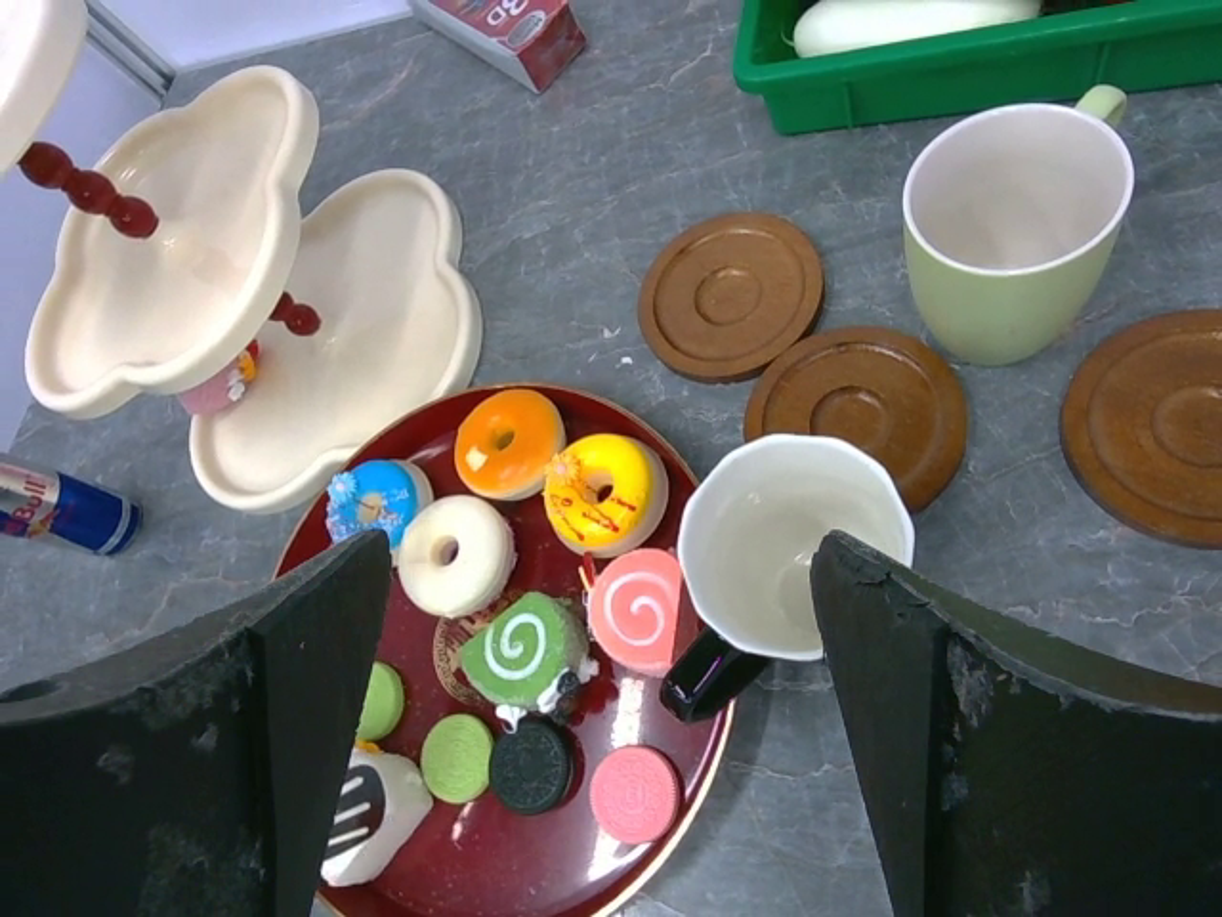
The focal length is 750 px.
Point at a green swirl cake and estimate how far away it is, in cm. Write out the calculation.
Location: (520, 646)
Opposite edges: (490, 700), (576, 619)
Size in pixels = √((576 − 490)² + (700 − 619)²) = 118 px
Real size ≈ 5.9 cm
Distance = focal length × real size ÷ size in pixels = 750 × 5.9 ÷ 118 = 37.5 cm
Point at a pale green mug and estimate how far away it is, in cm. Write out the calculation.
Location: (1012, 230)
Opposite edges: (1008, 105), (1033, 352)
Size in pixels = √((1033 − 1008)² + (352 − 105)²) = 248 px
Real size ≈ 11.0 cm
Distance = focal length × real size ÷ size in pixels = 750 × 11.0 ÷ 248 = 33.3 cm
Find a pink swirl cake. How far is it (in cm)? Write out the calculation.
Location: (636, 608)
Opposite edges: (628, 667), (640, 549)
Size in pixels = √((640 − 628)² + (667 − 549)²) = 119 px
Real size ≈ 5.7 cm
Distance = focal length × real size ÷ size in pixels = 750 × 5.7 ÷ 119 = 35.9 cm
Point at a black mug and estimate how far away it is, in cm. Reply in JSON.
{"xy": [793, 545], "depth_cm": 35.4}
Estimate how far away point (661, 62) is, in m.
0.537
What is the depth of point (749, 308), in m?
0.431
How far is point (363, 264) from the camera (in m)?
0.576
